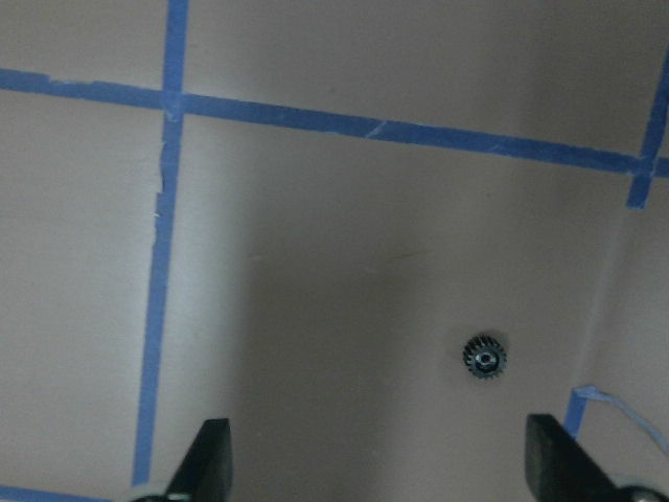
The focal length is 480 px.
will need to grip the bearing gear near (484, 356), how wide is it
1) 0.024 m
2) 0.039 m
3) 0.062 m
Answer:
1) 0.024 m
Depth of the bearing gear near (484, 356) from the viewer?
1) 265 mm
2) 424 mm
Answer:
1) 265 mm
